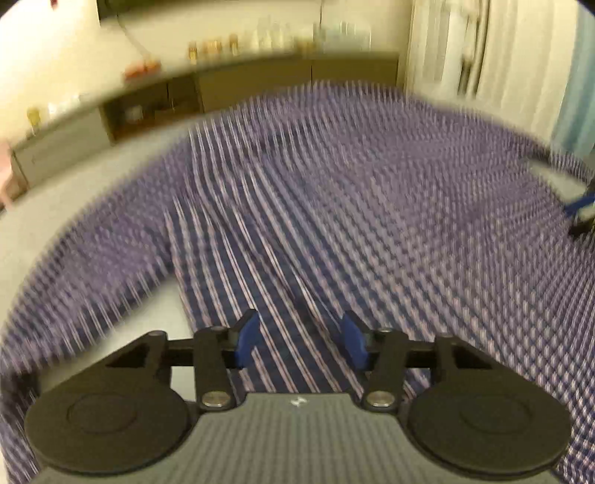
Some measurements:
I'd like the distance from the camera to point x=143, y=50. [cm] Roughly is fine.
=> 101 cm
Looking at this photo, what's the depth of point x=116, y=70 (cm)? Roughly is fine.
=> 101 cm
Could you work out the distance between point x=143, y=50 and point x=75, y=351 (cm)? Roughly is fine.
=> 157 cm
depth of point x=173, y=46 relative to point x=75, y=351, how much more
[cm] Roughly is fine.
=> 89 cm
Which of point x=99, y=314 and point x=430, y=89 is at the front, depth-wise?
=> Point x=99, y=314
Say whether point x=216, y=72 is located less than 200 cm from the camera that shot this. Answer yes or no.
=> Yes
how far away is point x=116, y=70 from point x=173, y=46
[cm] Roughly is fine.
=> 34 cm
